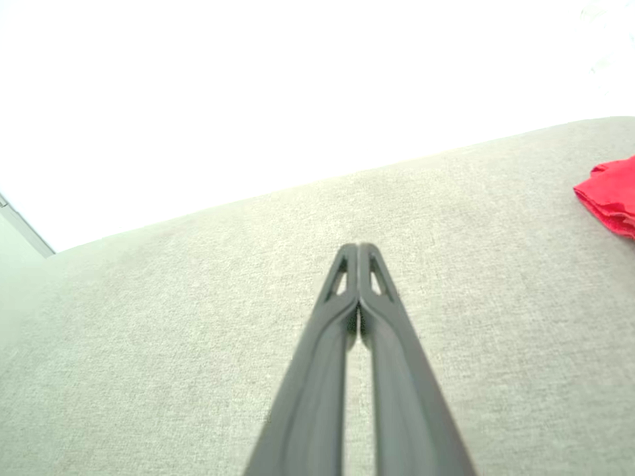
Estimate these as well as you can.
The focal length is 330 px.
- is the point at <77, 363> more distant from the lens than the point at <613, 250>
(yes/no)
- Yes
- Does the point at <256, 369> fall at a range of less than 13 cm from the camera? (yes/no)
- No
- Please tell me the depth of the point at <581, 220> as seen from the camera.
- Roughly 23.8 cm.
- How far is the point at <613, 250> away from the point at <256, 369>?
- Looks like 27.0 cm.
